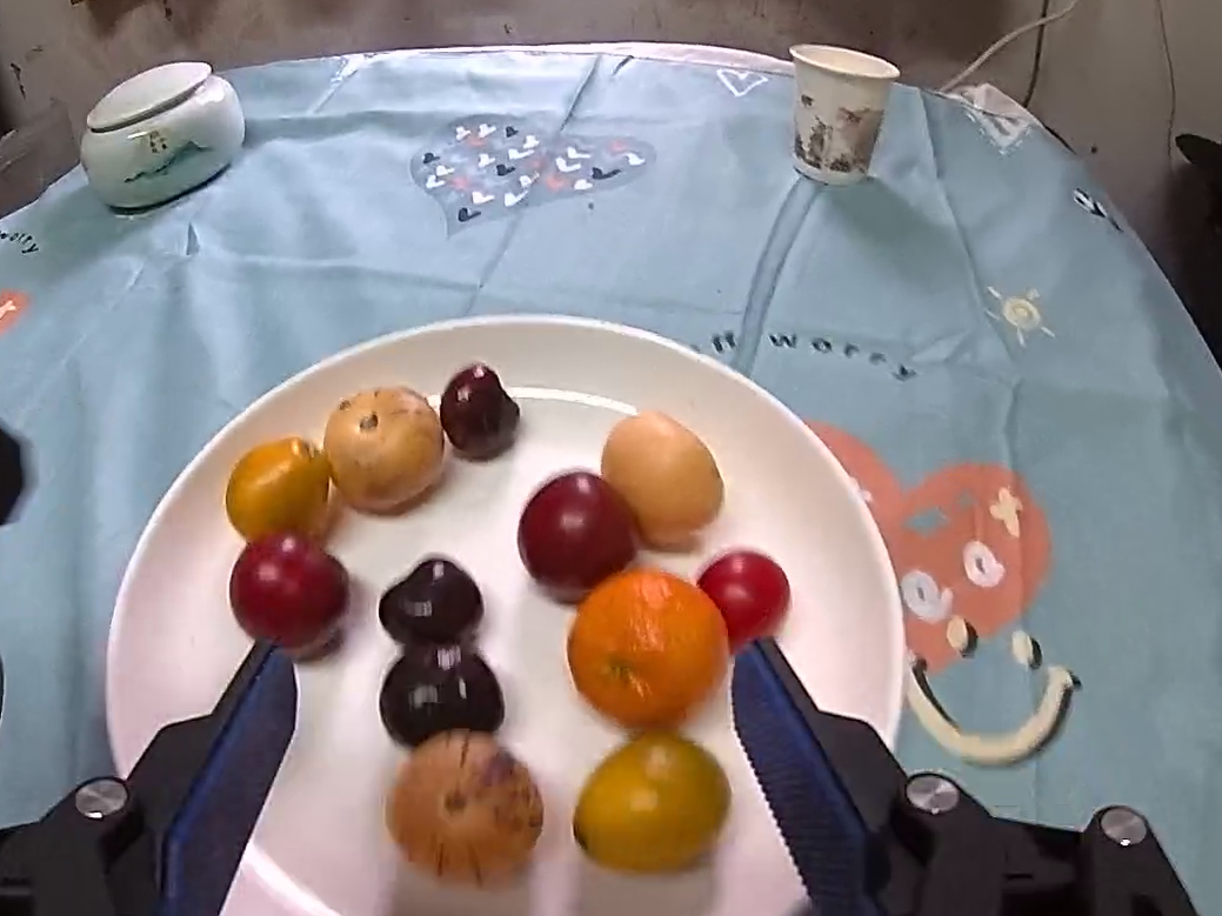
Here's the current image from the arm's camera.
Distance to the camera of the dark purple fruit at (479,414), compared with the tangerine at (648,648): farther.
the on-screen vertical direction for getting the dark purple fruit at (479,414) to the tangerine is down
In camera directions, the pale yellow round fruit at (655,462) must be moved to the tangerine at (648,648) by 0.9 centimetres left, 4.9 centimetres down and 4.4 centimetres back.
